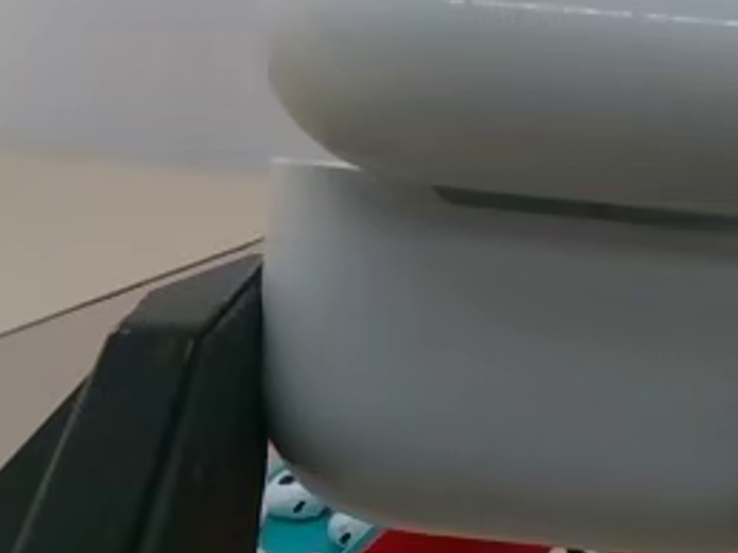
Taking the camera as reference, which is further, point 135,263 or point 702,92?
point 135,263

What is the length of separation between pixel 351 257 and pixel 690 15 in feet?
0.10

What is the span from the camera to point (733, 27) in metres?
0.07

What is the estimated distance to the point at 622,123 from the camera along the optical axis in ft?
0.25

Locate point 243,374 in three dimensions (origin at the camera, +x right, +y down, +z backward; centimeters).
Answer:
(-1.0, 0.8, -9.1)

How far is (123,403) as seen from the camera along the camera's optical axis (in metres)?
0.07

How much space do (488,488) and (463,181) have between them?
1.01 inches

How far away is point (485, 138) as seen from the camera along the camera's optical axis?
0.258 feet

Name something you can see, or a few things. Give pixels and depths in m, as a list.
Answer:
- white case (579, 249): 0.086 m

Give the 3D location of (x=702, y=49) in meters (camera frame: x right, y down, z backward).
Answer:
(0.022, -0.015, -0.074)

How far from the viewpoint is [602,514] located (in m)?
0.09

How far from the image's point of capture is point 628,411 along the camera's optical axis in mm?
88

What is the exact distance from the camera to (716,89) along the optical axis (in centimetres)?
7.4

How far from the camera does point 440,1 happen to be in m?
0.07

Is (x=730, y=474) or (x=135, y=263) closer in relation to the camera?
(x=730, y=474)

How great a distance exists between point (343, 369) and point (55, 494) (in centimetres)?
2.8
